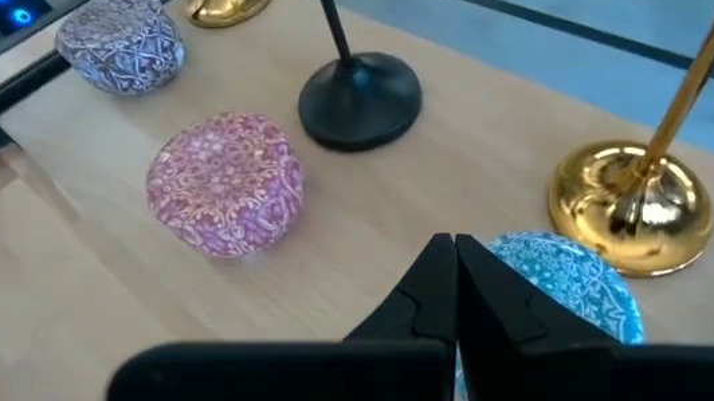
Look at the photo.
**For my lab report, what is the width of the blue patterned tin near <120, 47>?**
5.8 centimetres

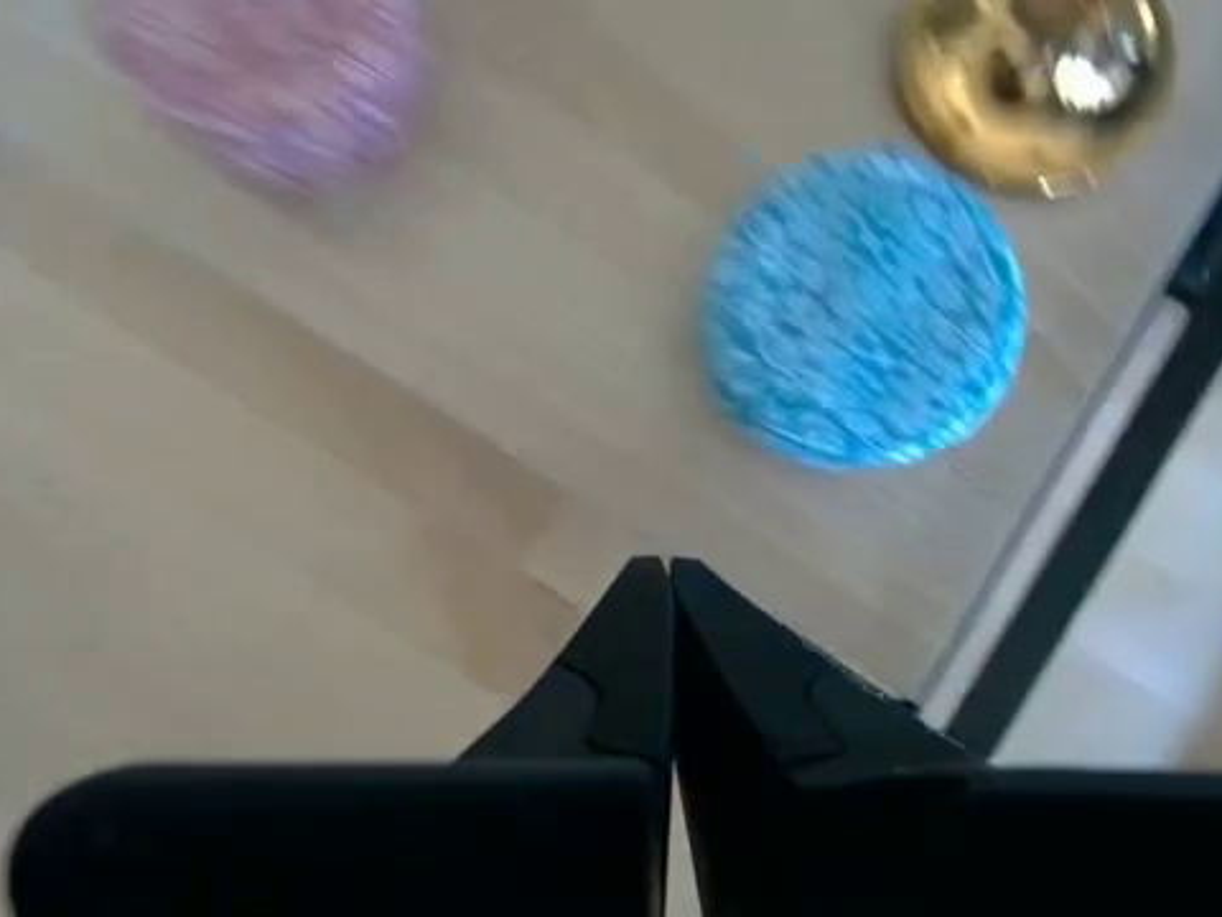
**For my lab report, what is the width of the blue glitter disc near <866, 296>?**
6.3 centimetres

